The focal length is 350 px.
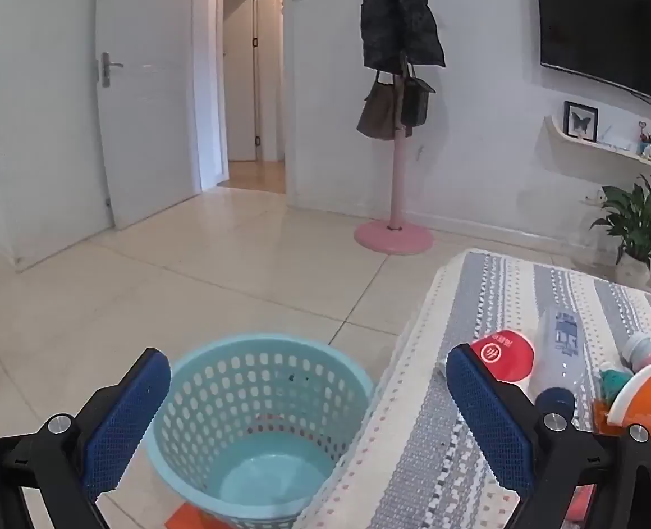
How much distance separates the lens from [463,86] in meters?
1.401

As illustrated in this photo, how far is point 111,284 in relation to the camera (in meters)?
1.209

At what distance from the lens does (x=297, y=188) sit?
2.017 m

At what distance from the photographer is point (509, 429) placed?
7.1cm

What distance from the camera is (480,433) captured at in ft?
0.281

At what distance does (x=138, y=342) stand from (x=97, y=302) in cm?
34.2

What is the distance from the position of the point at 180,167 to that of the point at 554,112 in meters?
2.231

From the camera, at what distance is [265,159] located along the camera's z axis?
3.414 meters

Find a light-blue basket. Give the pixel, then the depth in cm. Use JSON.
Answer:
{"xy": [191, 422], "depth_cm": 41.8}

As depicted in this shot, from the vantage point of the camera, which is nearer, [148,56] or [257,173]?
[148,56]

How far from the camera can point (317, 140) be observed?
182.7cm

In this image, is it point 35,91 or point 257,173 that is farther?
point 257,173

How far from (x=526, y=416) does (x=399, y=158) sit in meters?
1.510

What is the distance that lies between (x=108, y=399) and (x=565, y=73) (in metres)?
1.846

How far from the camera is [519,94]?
1.299 metres

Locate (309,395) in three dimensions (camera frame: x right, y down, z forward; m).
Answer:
(-0.022, 0.194, 0.491)

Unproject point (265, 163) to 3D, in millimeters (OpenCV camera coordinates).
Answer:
(-586, -1001, 3293)

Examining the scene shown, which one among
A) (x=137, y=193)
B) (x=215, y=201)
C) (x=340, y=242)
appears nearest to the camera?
(x=340, y=242)
